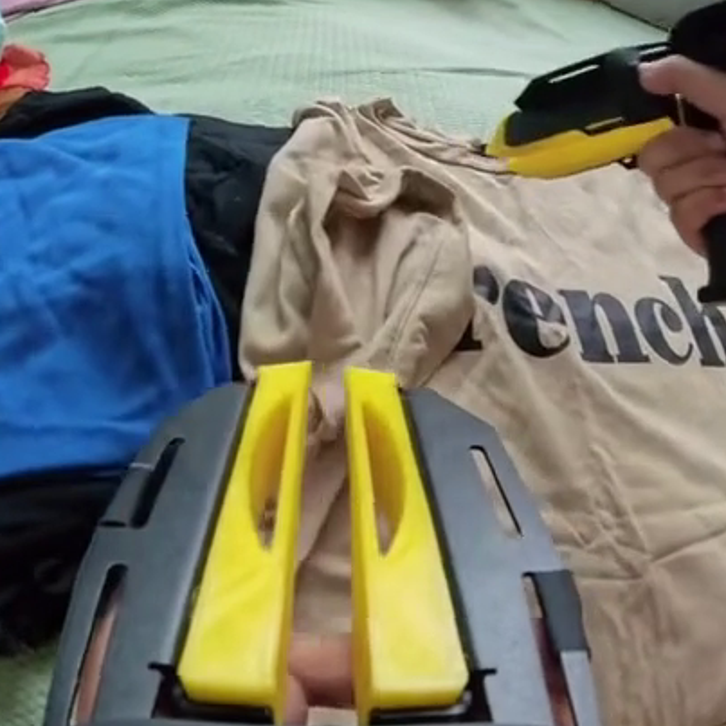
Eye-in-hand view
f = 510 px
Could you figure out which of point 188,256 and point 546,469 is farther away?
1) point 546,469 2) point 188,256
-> 1
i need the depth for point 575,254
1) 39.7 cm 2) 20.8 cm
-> 1
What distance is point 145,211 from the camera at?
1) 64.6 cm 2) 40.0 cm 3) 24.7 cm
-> 3
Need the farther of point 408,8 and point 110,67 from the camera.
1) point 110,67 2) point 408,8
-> 2
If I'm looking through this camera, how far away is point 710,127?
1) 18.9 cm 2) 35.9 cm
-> 1
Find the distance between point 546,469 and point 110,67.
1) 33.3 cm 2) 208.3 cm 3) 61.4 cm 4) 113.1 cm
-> 3
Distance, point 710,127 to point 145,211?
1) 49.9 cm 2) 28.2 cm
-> 2
